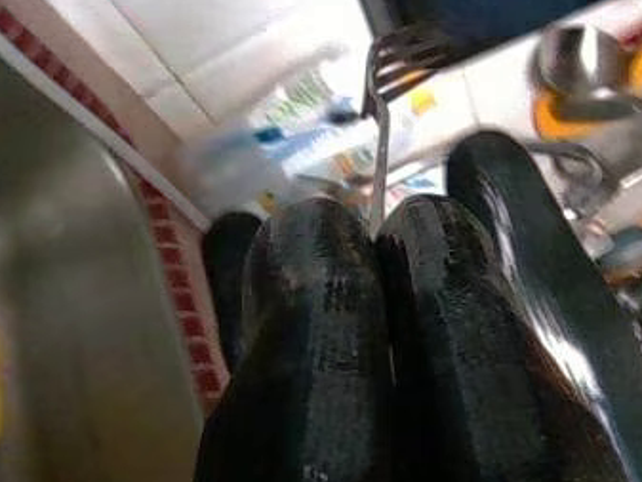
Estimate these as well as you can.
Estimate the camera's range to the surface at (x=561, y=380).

0.066 m

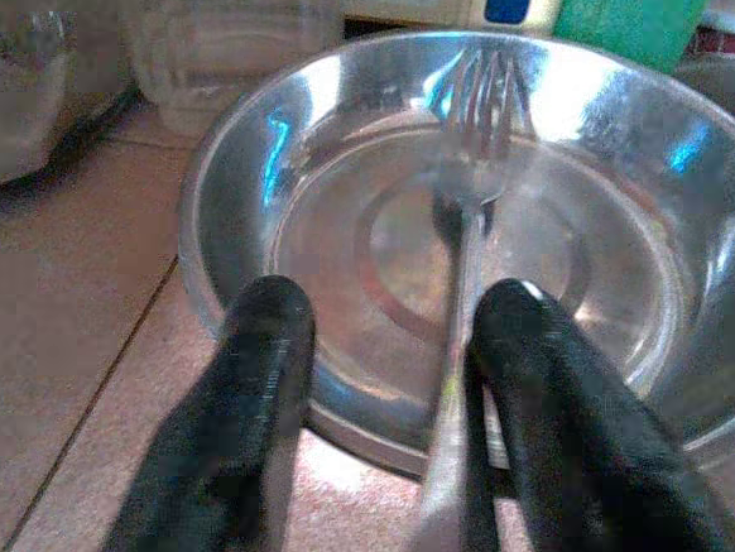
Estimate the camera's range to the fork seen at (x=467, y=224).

0.186 m

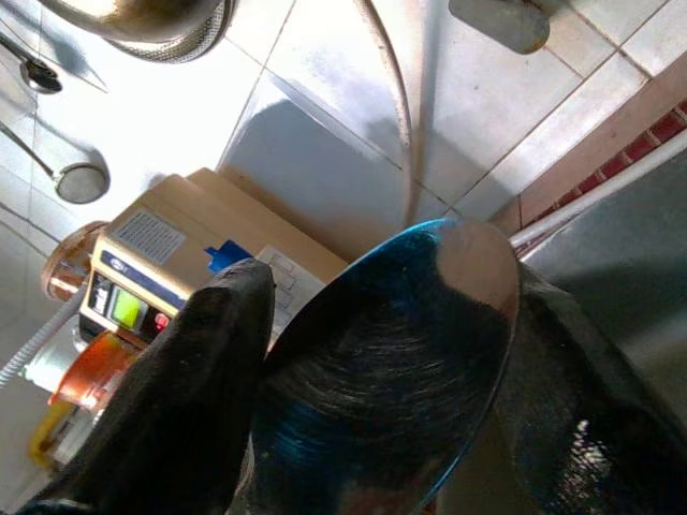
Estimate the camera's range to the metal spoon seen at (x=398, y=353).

0.107 m

